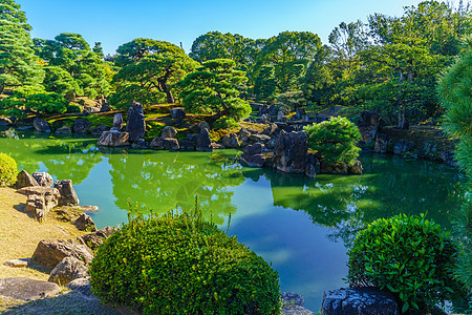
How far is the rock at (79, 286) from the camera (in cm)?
395.9
